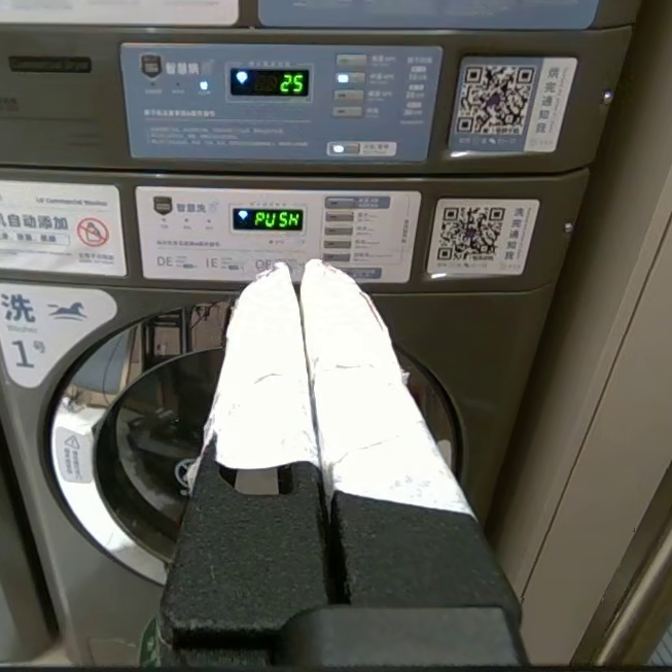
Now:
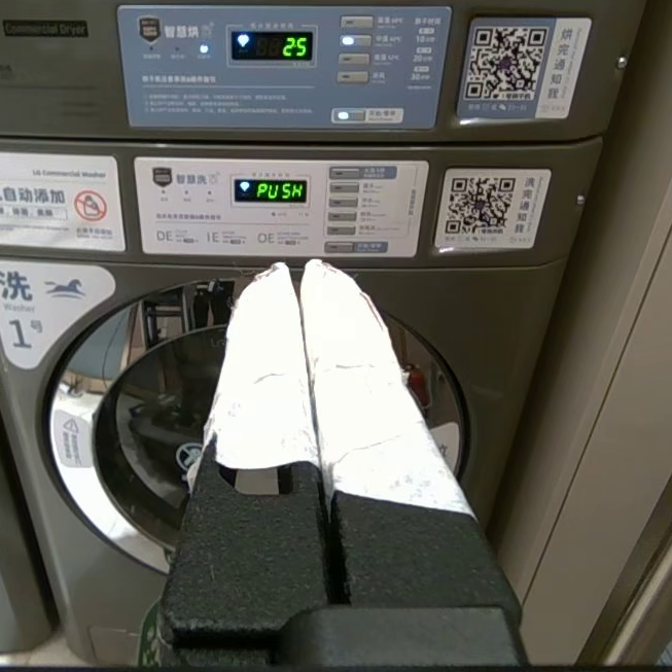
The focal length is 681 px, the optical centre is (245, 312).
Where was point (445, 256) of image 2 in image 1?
[437, 282]
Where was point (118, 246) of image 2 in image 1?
[120, 271]
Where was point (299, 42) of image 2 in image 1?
[296, 79]
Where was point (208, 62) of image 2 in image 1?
[208, 97]
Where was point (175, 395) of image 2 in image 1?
[172, 409]
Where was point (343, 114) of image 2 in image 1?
[338, 147]
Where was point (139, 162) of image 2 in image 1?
[140, 191]
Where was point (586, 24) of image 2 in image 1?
[572, 63]
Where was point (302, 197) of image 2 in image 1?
[298, 225]
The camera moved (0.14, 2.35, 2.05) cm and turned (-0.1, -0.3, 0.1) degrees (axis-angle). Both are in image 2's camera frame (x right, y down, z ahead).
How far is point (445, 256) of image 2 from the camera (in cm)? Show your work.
Match in image 1: (437, 282)
Lens distortion: small
Without the rotation = (437, 282) rotated by (0.1, 0.3, -0.1) degrees = (441, 280)
Disparity in y = 280 − 256 = 24 px
Pixels from centre = 280 − 312 = -32 px
Depth = (focal length × move down − pixels from centre × move ahead) / disparity = (681 × 2.35 − (-32) × 2.05) / 24 = (1600.35 − (-65.6)) / 24 = 1665.95 / 24 = 69.4 cm
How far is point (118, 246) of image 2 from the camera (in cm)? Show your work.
Match in image 1: (120, 271)
Lens distortion: small
Without the rotation = (120, 271) rotated by (0.1, 0.3, -0.1) degrees = (124, 270)
Disparity in y = 270 − 246 = 24 px
Pixels from centre = 270 − 312 = -42 px
Depth = (focal length × move down − pixels from centre × move ahead) / disparity = (681 × 2.35 − (-42) × 2.05) / 24 = (1600.35 − (-86.1)) / 24 = 1686.45 / 24 = 70.3 cm
